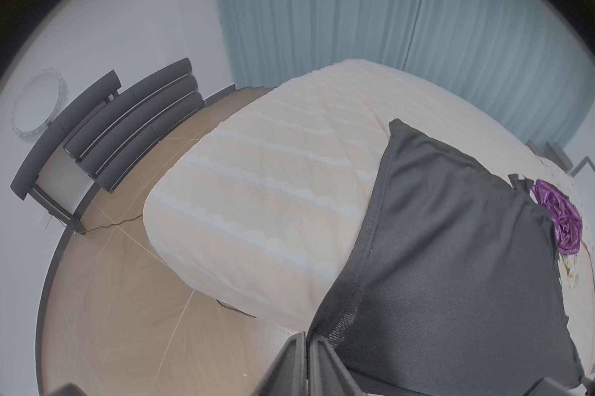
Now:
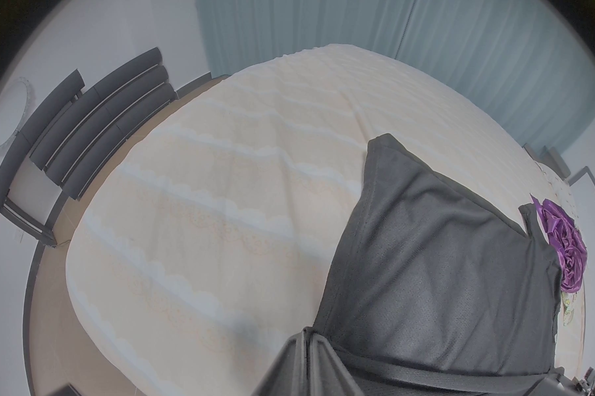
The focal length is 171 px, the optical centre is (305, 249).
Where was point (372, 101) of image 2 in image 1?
[385, 106]
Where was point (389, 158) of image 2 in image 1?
[398, 135]
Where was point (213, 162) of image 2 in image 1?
[293, 135]
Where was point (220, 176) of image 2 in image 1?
[300, 141]
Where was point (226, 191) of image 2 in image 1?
[306, 148]
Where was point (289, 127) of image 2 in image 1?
[335, 120]
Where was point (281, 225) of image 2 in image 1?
[343, 163]
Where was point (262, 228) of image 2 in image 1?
[333, 164]
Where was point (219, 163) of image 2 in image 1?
[297, 135]
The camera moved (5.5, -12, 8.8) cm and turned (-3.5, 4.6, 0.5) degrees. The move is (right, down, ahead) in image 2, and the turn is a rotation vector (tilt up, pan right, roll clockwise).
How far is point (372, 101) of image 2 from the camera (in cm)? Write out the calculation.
Match in image 1: (385, 106)
Lens distortion: too large to triangulate
Estimated depth ≈ 24.1 cm
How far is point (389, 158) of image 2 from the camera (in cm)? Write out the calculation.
Match in image 1: (398, 135)
Lens distortion: too large to triangulate
Estimated depth ≈ 14.4 cm
